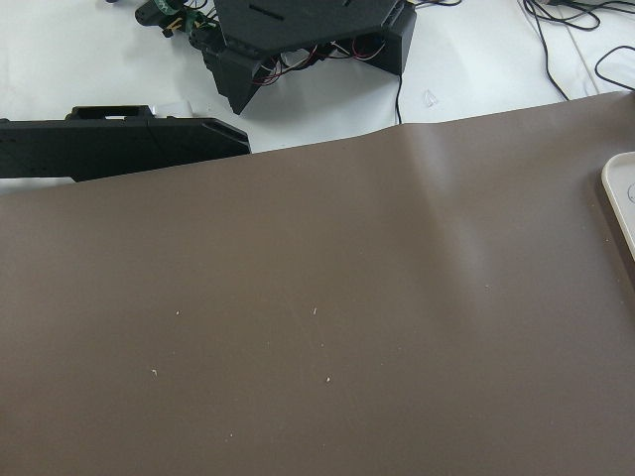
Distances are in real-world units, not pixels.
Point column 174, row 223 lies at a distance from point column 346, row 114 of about 32 centimetres.
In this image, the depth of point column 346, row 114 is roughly 70 centimetres.
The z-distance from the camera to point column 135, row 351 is 48 centimetres.
